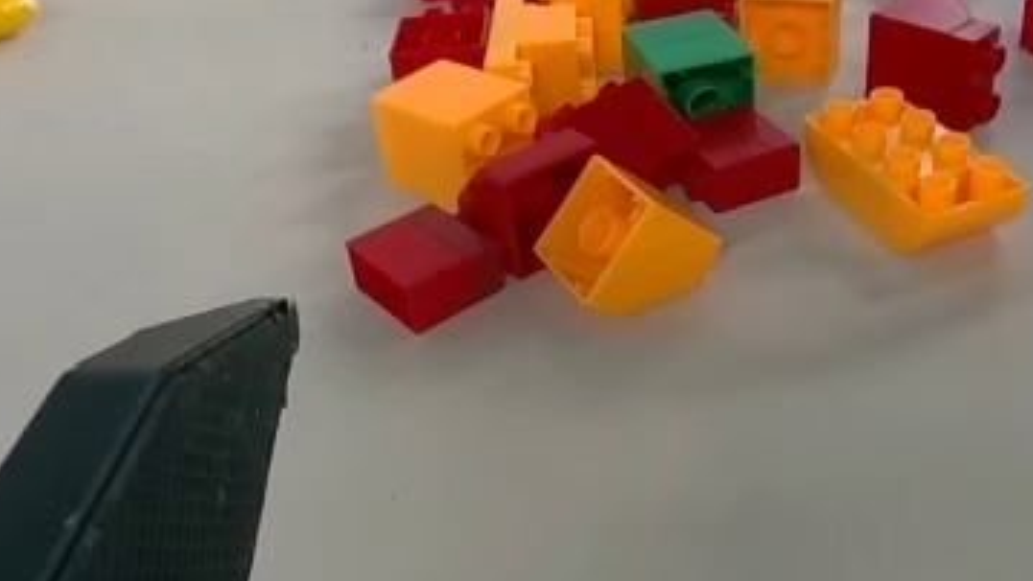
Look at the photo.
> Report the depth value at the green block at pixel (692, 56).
The depth is 12.8 inches.
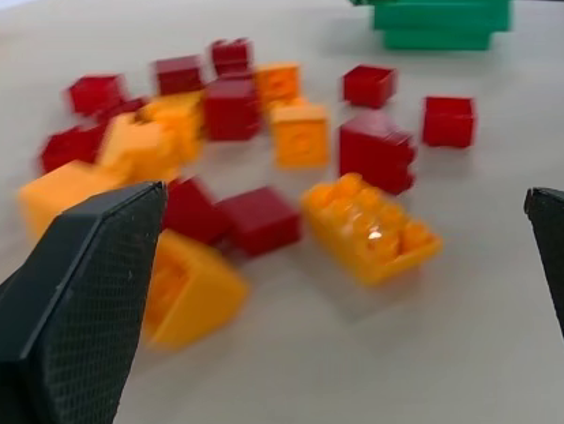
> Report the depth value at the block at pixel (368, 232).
The depth is 8.9 inches.
